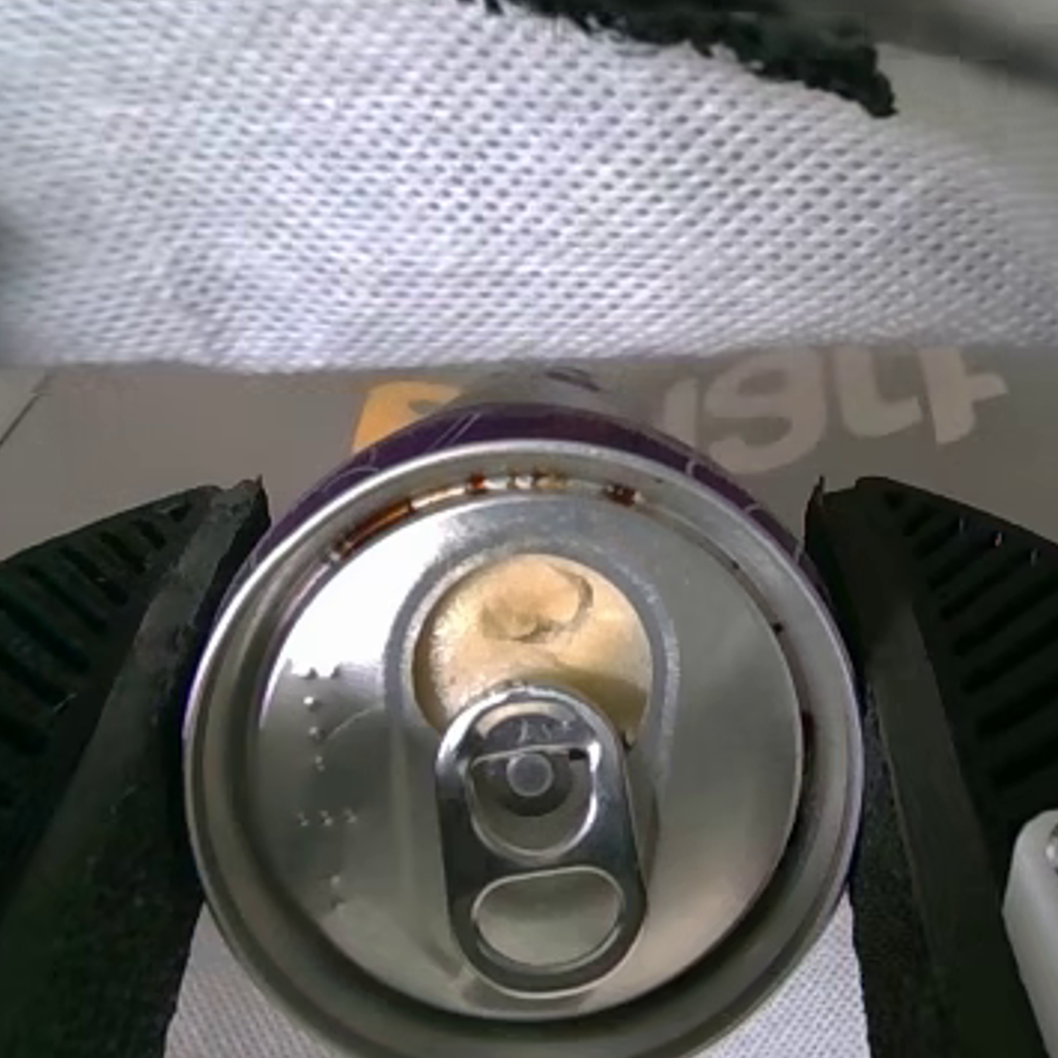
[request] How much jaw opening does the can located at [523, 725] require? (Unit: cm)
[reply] Approximately 5.5 centimetres
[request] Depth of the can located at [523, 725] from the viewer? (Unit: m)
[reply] Approximately 0.091 metres
